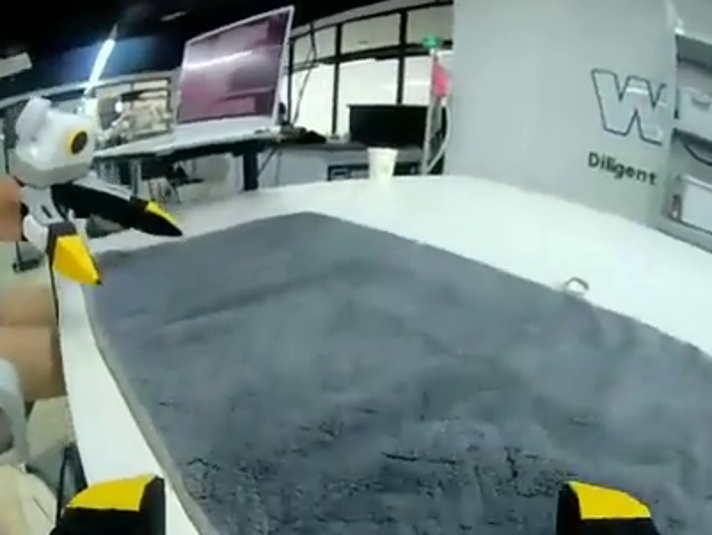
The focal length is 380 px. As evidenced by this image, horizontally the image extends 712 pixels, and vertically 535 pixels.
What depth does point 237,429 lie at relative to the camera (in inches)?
5.95

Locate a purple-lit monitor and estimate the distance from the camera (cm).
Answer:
[231,64], 66.1 cm

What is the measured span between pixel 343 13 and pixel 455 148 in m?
2.70

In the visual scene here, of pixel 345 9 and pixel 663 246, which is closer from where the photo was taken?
pixel 663 246

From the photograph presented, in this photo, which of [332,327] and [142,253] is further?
[142,253]

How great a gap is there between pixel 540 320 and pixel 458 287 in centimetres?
7.6

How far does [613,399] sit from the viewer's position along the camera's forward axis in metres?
0.17

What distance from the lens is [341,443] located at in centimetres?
14.7

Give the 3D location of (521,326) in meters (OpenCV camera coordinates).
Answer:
(0.118, 0.039, 0.249)

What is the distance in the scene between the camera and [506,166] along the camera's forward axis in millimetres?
2632

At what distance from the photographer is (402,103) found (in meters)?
3.85

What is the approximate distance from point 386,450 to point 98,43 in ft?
21.06

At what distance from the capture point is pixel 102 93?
421.3 cm

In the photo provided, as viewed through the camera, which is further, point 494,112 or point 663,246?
point 494,112

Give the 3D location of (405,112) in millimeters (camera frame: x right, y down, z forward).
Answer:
(482, -1516, 3438)

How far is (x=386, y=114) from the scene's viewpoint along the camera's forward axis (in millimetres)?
3615

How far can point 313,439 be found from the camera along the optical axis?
148 mm

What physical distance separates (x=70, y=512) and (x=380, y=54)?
183.41 inches
